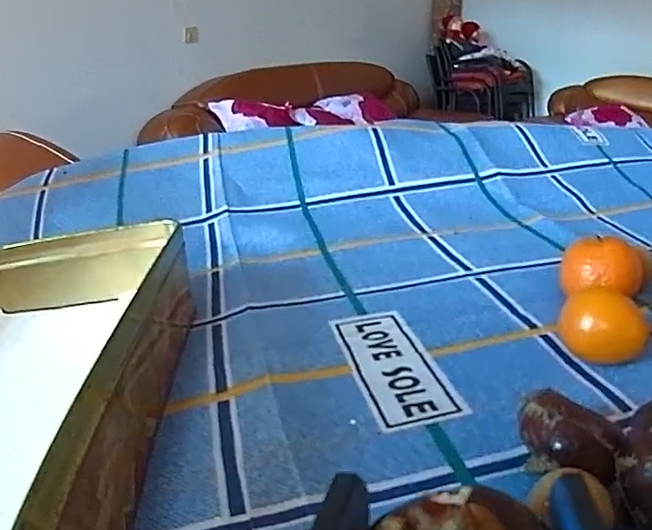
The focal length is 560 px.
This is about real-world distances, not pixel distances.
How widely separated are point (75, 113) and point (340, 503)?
276.9 centimetres

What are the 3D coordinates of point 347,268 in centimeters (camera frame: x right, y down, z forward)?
(1.4, 0.2, 36.1)

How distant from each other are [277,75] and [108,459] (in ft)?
10.329

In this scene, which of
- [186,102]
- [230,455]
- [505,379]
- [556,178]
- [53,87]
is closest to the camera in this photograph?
[230,455]

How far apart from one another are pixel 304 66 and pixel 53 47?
1516 millimetres

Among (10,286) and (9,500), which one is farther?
(10,286)

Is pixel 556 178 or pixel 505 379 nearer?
pixel 505 379

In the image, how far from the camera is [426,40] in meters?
4.385

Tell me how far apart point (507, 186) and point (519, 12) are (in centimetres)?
428.2

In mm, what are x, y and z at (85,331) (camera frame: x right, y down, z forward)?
(-140, 32, 298)

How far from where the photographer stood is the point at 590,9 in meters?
3.644

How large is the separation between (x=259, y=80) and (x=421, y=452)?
304.5cm

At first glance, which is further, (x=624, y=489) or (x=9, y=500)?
(x=9, y=500)

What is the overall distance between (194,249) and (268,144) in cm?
13.8

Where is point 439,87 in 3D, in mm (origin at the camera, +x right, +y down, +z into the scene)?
(821, -1391, 4121)

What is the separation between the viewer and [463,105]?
398.2 centimetres

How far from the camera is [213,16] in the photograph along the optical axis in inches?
114.17

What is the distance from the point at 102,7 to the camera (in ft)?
7.846

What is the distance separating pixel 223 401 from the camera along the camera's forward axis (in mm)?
232

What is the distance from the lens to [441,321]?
0.920 feet

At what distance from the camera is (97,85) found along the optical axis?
2.499 metres

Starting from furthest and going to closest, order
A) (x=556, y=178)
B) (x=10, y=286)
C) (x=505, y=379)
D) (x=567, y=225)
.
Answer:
(x=556, y=178) → (x=567, y=225) → (x=10, y=286) → (x=505, y=379)

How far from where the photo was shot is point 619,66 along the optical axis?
11.921 ft
